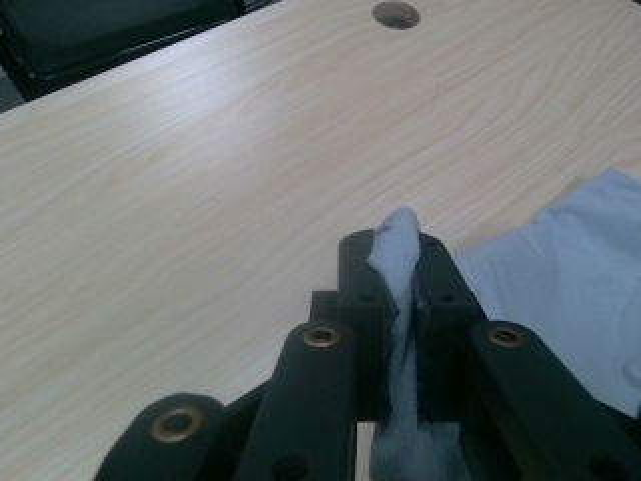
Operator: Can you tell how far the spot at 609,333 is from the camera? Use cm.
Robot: 26.1 centimetres.
